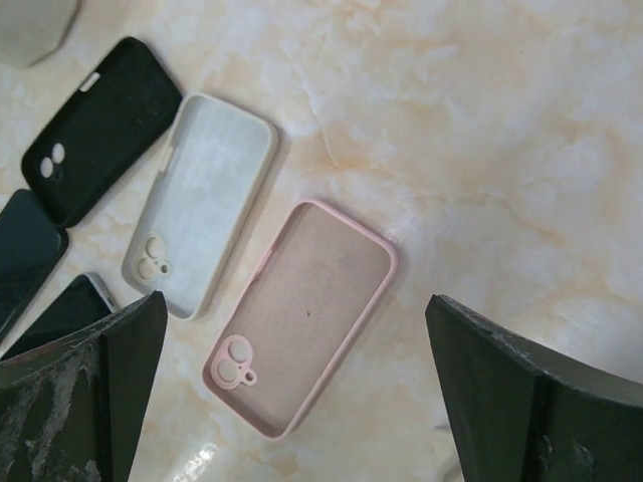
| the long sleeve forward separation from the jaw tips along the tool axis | Not in this picture |
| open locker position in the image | No open locker visible |
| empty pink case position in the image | [304, 316] |
